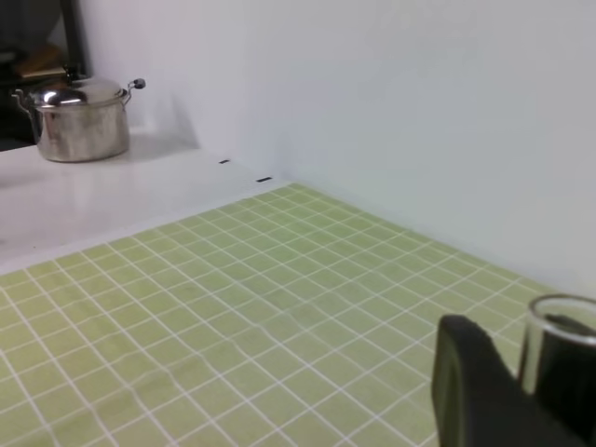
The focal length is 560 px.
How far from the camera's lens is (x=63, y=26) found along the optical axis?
1.728 meters

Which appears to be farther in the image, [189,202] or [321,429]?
[189,202]

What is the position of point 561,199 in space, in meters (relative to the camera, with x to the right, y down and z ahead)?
(0.330, -0.048, 0.690)

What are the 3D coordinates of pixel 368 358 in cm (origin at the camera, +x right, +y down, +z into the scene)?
(8.4, 12.5, 59.5)

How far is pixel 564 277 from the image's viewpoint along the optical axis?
719mm

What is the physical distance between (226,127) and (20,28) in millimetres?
1104

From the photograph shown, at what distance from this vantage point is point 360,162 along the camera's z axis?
0.935m

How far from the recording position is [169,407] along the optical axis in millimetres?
532

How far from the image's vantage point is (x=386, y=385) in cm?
55.8

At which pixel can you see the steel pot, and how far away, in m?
(82, 120), 1.214 m

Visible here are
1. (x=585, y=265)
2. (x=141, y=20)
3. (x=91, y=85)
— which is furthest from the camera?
(x=141, y=20)

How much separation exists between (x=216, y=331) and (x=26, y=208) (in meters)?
0.544

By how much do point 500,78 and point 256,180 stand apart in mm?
542

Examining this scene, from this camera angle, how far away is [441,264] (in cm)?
78.2

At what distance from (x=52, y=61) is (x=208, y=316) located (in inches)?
56.53

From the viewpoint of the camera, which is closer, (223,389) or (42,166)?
(223,389)

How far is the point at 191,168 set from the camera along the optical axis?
1.195 m

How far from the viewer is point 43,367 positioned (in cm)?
58.5
